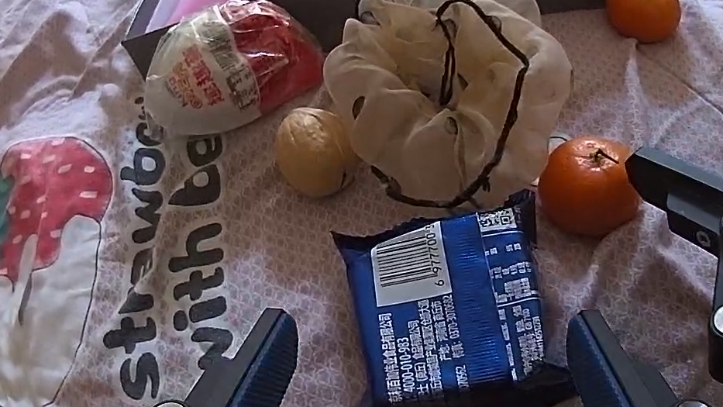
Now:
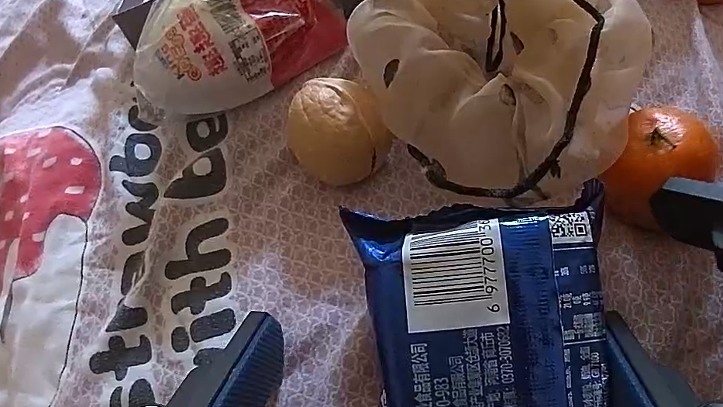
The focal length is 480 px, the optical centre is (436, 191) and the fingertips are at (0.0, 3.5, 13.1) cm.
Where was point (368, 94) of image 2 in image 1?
[340, 123]
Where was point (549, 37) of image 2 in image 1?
[488, 77]
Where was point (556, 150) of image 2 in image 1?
[487, 169]
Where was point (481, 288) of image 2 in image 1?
[429, 270]
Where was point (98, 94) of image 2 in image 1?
[106, 110]
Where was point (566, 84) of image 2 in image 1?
[498, 116]
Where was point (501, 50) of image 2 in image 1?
[452, 86]
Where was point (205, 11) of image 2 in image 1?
[206, 51]
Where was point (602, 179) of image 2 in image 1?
[529, 192]
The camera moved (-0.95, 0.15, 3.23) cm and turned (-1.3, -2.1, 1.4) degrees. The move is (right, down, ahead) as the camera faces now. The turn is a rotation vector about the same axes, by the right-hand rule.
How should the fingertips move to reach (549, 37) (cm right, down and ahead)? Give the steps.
In image 1: (488, 77)
Lens distortion: too large to triangulate
Depth ≈ 12.6 cm
Right of the camera ≈ 3.1 cm
Down from the camera ≈ -4.3 cm
From the fingertips = (right, down, depth) - fingertips = (3.1, -4.3, 12.6) - (0.0, 3.5, 13.1) = (3.1, -7.8, -0.5) cm
If I closed now, would that point be between the fingertips? no
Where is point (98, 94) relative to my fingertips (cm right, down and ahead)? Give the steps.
In image 1: (106, 110)
Lens distortion: large, but it has little effect on this depth
With the camera's turn undone = (106, 110) rotated by (1.3, 2.1, -1.4) degrees = (128, 109)
Disparity in x = 128 - 98 = 30 px
Pixels from centre = 128 - 436 = -308 px
Depth = (focal length * move right - pixels from centre * move ahead) / disparity = (480 * (-0.95) - (-308) * 3.23) / 30 = (-456 - (-994.84)) / 30 = 538.84 / 30 = 18.0 cm
Right of the camera ≈ -15.9 cm
Down from the camera ≈ -4.5 cm
From the fingertips = (right, down, depth) - fingertips = (-15.9, -4.5, 18.0) - (0.0, 3.5, 13.1) = (-15.9, -8.0, 4.9) cm
If I closed now, would that point be between the fingertips? no
